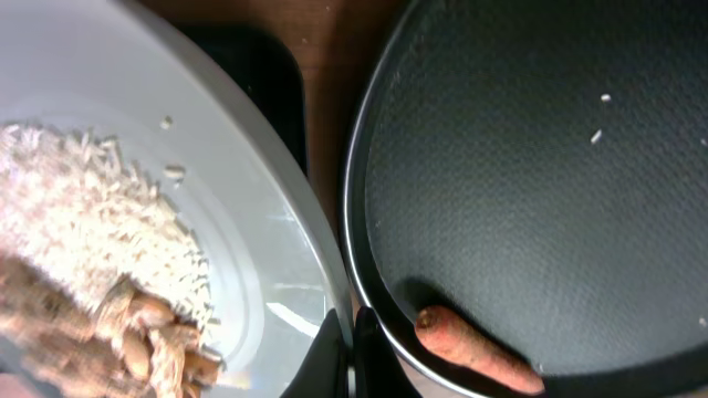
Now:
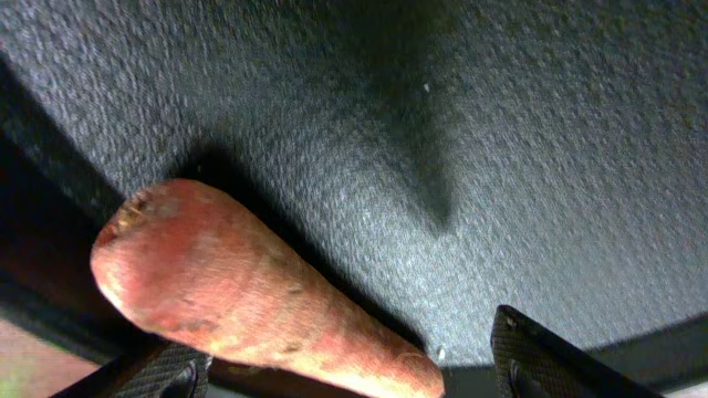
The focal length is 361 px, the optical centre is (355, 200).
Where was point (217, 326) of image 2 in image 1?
[451, 351]
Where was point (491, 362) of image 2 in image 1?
[569, 374]
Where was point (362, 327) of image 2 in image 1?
[497, 353]
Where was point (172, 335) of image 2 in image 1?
[438, 355]
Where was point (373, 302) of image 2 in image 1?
[499, 343]
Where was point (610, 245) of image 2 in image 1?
[617, 310]
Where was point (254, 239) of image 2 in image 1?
[458, 322]
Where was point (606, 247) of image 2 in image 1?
[615, 310]
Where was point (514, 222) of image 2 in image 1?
[559, 304]
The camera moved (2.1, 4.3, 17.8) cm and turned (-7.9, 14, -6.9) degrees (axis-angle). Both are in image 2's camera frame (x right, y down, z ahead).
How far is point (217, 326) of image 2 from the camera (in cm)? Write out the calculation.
In image 1: (451, 351)
Lens distortion: small
With the camera's turn undone = (451, 351) rotated by (7.9, -14, 6.9) degrees = (344, 296)
Shift in x = 344 - 217 = 127 px
Pixels from centre = 344 - 355 = -11 px
Depth = (focal length × move right - pixels from centre × move ahead) / shift = (361 × 2.1 - (-11) × 17.8) / 127 = (758.1 - (-195.8)) / 127 = 953.9 / 127 = 7.5 cm
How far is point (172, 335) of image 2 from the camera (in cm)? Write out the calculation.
In image 1: (438, 355)
Lens distortion: small
With the camera's turn undone = (438, 355) rotated by (7.9, -14, 6.9) degrees = (332, 300)
Shift in x = 332 - 172 = 160 px
Pixels from centre = 332 - 355 = -23 px
Depth = (focal length × move right - pixels from centre × move ahead) / shift = (361 × 2.1 - (-23) × 17.8) / 160 = (758.1 - (-409.4)) / 160 = 1167.5 / 160 = 7.3 cm
